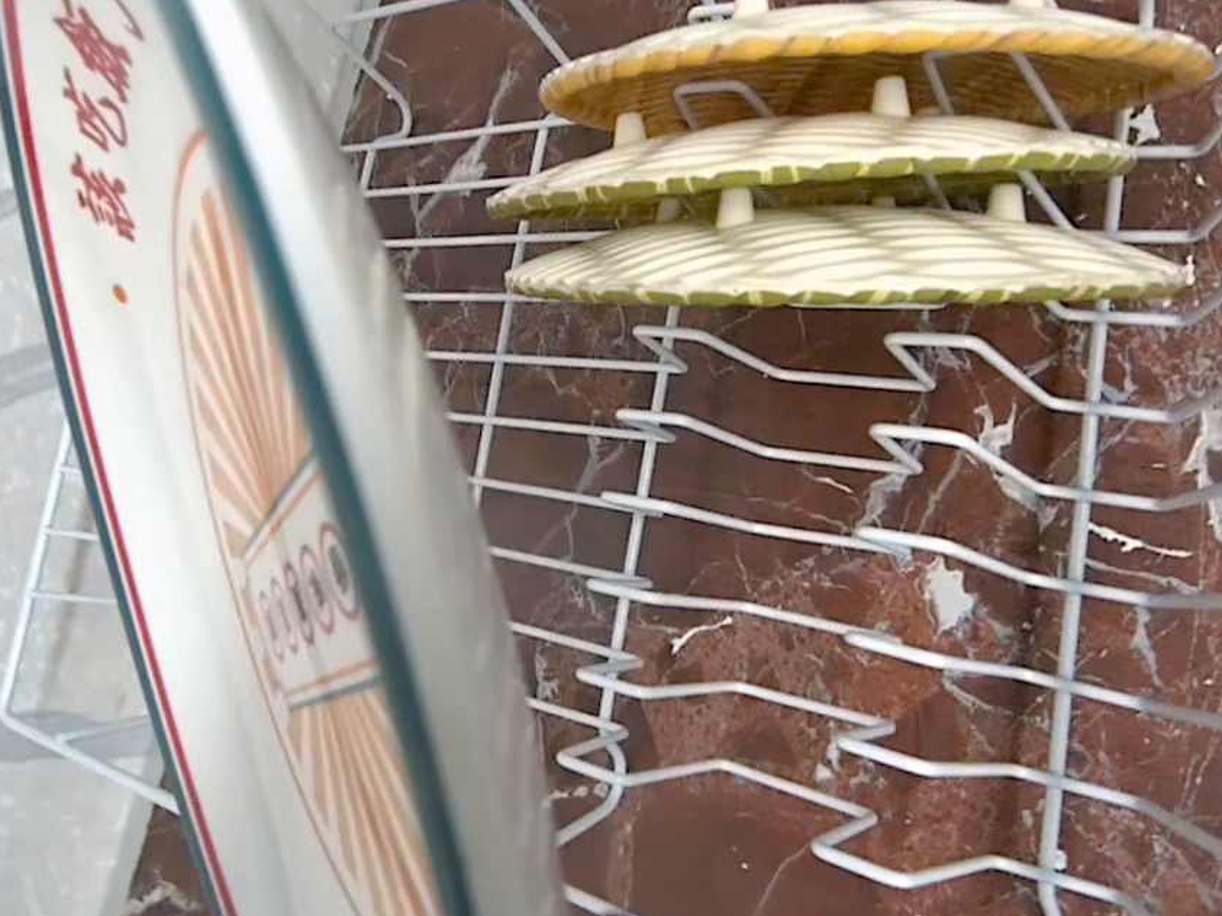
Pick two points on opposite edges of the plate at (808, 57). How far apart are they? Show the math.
Actual size ≈ 13.9 cm
Edge pixels: (577, 59), (1195, 41)
Apparent size = sqrt((1195 - 577)^2 + (59 - 41)^2) = 618 px
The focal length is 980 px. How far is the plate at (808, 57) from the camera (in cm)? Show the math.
Distance from the camera = focal length * actual size / apparent size = 980 * 13.9 / 618 = 22.0 cm
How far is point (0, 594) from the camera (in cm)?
48.7
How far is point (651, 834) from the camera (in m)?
0.364
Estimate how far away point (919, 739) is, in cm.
32.0
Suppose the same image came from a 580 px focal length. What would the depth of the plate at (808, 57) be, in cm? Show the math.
Distance from the camera = focal length * actual size / apparent size = 580 * 13.9 / 618 = 13.0 cm
